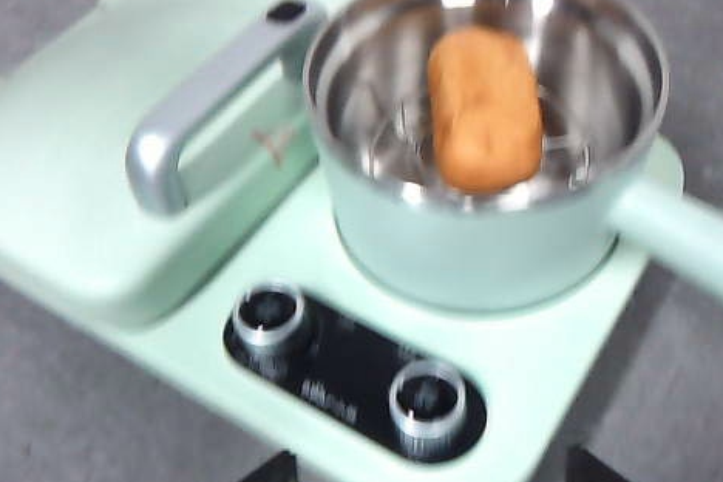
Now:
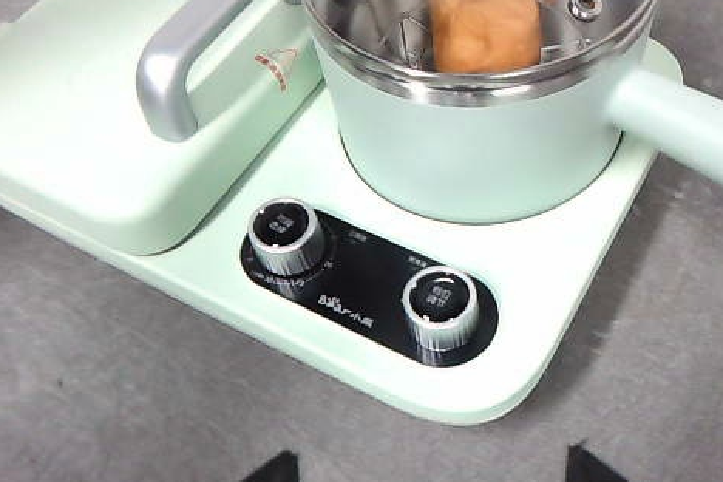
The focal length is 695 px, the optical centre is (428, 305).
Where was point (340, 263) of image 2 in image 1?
[327, 347]
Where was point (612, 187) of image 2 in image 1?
[609, 286]
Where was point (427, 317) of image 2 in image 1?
[412, 413]
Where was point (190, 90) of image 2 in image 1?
[182, 165]
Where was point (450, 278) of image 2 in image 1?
[439, 375]
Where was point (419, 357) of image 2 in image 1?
[403, 452]
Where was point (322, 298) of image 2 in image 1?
[305, 383]
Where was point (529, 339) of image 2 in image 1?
[516, 442]
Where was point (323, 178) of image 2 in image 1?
[314, 258]
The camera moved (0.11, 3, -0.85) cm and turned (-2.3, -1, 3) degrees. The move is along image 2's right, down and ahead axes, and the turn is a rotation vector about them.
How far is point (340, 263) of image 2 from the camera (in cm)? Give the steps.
Match in image 1: (327, 347)
Lens distortion: small
Corrected for the turn = (327, 347) rotated by (2.3, 1, -3) degrees = (341, 324)
Shift in y = 324 - 263 = 61 px
Pixels from centre = 324 - 305 = 19 px
Depth = (focal length * move down - pixels from centre * move ahead) / shift = (695 * 3 - 19 * (-0.85)) / 61 = (2085 - (-16.15)) / 61 = 2101.15 / 61 = 34.4 cm
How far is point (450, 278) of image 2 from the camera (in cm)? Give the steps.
Match in image 1: (439, 375)
Lens distortion: small
Corrected for the turn = (439, 375) rotated by (2.3, 1, -3) degrees = (454, 346)
Shift in y = 346 - 278 = 68 px
Pixels from centre = 346 - 305 = 41 px
Depth = (focal length * move down - pixels from centre * move ahead) / shift = (695 * 3 - 41 * (-0.85)) / 68 = (2085 - (-34.85)) / 68 = 2119.85 / 68 = 31.2 cm
